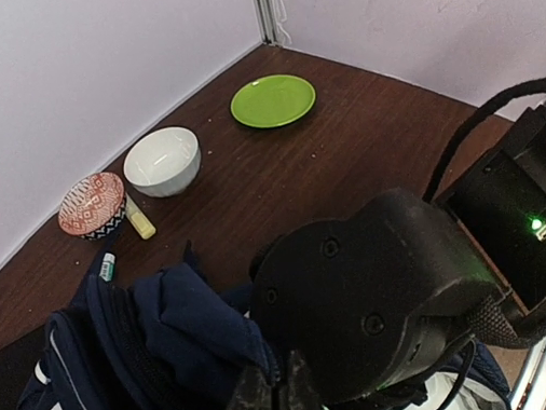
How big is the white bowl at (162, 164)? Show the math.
Real span: about 12.0 cm
Edges: (137, 189), (194, 132)
Apparent span = sqrt((194 - 137)^2 + (189 - 132)^2) = 81 px
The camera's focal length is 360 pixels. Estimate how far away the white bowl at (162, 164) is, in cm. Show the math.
Distance = focal length * real span / apparent span = 360 * 12.0 / 81 = 53.3 cm
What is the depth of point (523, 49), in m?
0.486
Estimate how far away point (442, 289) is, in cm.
8.0
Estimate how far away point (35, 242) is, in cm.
54.0
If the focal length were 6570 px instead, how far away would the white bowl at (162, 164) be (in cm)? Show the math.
Distance = focal length * real span / apparent span = 6570 * 12.0 / 81 = 973.3 cm
